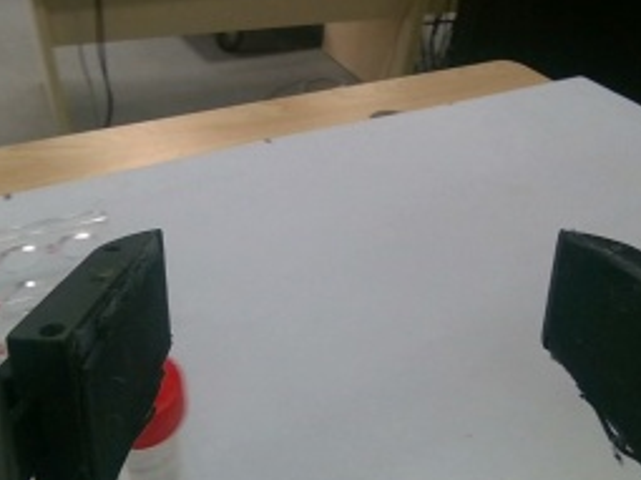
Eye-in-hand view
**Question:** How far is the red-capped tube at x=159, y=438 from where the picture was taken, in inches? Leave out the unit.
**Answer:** 4.7

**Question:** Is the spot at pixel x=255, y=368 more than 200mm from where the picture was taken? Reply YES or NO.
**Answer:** YES

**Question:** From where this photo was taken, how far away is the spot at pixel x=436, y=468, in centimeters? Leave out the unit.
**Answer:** 24.8

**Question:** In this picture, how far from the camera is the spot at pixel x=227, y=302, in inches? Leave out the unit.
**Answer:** 12.3

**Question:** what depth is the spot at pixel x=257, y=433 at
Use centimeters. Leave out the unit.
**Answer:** 25.1

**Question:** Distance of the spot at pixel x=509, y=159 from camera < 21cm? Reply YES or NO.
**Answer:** NO

